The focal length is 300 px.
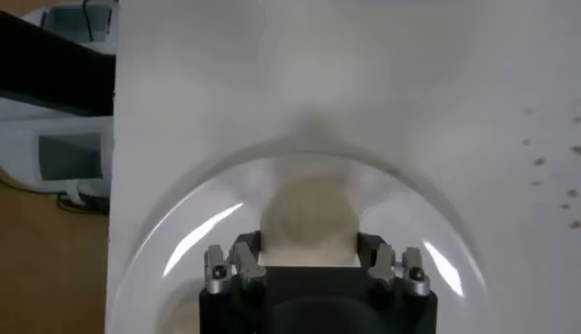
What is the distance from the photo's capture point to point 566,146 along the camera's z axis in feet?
0.927

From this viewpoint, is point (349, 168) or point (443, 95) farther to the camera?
point (443, 95)

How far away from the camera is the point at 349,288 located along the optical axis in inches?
5.87

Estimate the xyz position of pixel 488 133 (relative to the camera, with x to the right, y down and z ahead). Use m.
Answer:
(0.188, -0.033, 0.284)

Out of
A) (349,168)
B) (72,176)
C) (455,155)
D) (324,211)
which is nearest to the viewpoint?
(324,211)

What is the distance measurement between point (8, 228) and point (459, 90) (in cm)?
136.5

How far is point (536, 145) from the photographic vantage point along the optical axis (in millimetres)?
283

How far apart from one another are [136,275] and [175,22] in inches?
9.62

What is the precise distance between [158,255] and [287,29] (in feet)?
0.802

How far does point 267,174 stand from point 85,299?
3.512ft

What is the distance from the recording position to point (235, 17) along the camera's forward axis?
299mm

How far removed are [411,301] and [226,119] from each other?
22.0cm

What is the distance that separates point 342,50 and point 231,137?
13.9cm

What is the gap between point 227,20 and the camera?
0.298 meters

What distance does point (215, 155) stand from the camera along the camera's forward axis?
28.4cm

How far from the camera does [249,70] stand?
0.293 metres

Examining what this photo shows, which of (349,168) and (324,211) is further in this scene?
(349,168)

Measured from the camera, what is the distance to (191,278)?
26.4cm

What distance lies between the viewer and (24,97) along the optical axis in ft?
2.135

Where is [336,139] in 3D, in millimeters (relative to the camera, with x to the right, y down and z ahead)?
(41, -28, 285)

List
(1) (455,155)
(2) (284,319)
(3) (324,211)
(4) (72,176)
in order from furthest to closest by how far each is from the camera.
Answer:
(4) (72,176)
(1) (455,155)
(3) (324,211)
(2) (284,319)

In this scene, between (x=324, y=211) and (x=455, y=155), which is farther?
(x=455, y=155)

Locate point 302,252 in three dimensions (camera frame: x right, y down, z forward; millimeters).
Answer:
(6, 60, 211)
